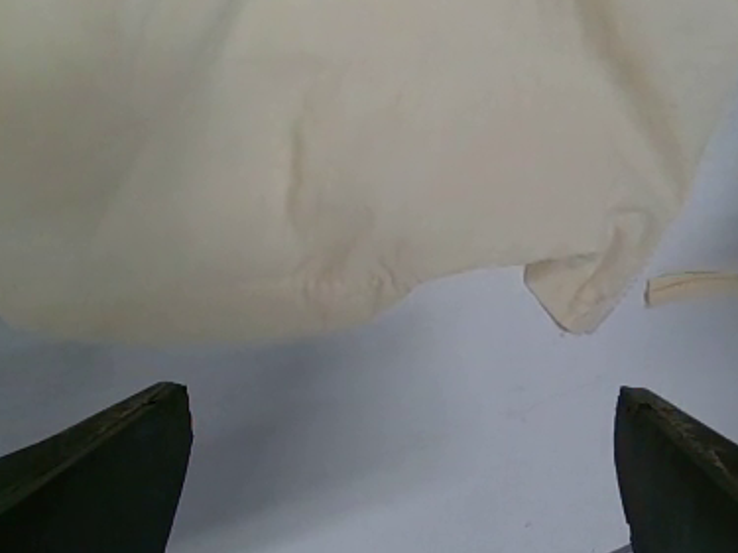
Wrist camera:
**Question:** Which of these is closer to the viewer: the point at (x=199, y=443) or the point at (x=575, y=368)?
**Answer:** point at (x=199, y=443)

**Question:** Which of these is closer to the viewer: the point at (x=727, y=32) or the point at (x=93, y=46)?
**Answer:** point at (x=93, y=46)

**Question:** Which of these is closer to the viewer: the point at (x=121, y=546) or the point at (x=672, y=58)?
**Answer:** point at (x=121, y=546)

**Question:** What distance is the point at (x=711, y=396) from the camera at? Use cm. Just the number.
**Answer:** 32.6

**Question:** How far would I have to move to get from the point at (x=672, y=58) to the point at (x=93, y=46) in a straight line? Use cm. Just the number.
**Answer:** 16.3

